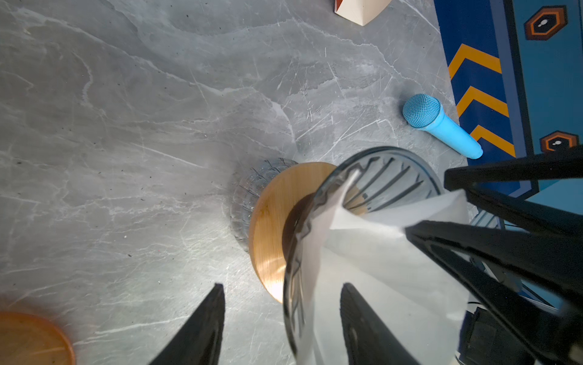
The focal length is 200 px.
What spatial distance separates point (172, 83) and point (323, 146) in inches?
7.34

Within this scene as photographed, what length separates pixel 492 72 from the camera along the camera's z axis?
402mm

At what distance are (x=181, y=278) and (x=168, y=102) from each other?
0.166 m

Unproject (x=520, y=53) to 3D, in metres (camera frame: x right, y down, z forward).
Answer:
(0.420, -0.206, 0.363)

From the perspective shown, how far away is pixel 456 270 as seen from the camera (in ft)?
0.346

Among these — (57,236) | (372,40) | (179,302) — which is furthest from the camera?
(372,40)

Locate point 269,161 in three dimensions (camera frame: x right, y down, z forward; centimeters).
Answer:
(-1.8, -1.9, 24.7)

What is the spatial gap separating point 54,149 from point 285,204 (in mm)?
195

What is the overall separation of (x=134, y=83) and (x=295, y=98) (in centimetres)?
16.8

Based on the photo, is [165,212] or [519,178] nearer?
[519,178]

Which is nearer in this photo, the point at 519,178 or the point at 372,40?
the point at 519,178

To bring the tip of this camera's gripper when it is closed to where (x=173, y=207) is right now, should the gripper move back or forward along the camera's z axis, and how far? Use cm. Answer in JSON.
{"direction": "forward", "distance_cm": 11.1}

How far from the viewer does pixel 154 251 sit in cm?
19.9

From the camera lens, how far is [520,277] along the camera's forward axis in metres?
0.076

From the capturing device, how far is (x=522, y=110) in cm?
39.0

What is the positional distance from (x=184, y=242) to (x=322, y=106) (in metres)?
0.227

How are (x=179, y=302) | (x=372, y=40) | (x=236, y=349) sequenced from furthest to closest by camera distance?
1. (x=372, y=40)
2. (x=236, y=349)
3. (x=179, y=302)

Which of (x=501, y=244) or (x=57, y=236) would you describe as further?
(x=57, y=236)

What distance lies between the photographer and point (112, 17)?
0.180 metres

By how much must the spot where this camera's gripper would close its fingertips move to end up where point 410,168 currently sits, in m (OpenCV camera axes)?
(0.066, -0.056, 0.012)

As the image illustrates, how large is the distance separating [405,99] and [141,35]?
37.4 cm

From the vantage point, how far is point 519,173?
10.7cm

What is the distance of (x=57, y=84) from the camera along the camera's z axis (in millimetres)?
166

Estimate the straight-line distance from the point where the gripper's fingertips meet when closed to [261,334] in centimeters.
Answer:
20.3

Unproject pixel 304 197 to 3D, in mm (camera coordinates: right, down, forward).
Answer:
(14, 12, 144)

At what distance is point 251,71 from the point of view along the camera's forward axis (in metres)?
0.234

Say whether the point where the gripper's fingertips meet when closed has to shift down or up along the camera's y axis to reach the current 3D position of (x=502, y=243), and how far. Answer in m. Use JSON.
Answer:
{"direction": "up", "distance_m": 0.027}
